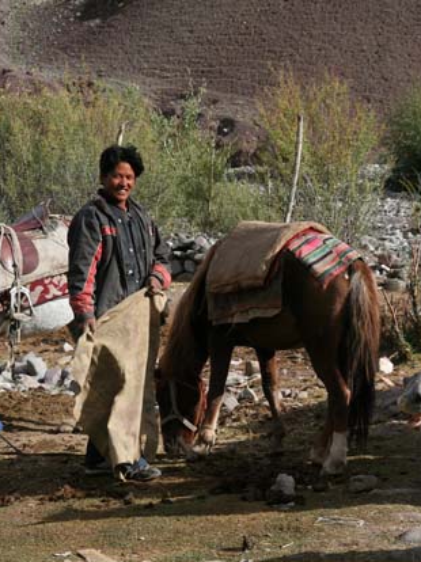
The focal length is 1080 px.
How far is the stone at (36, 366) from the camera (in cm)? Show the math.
Opposite edges: (36, 354), (36, 379)
Physical size ~ 21.6 cm
Size in the image = 379 - 354 = 25 px
Distance = focal length * physical size / size in the image = 1080 * 21.6 / 25 = 933.1 cm
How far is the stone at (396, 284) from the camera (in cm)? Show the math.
Opposite edges: (382, 284), (407, 286)
Physical size ~ 29.1 cm
Size in the image = sqrt((407 - 382)**2 + (286 - 284)**2) = 25 px
Distance = focal length * physical size / size in the image = 1080 * 29.1 / 25 = 1257.1 cm
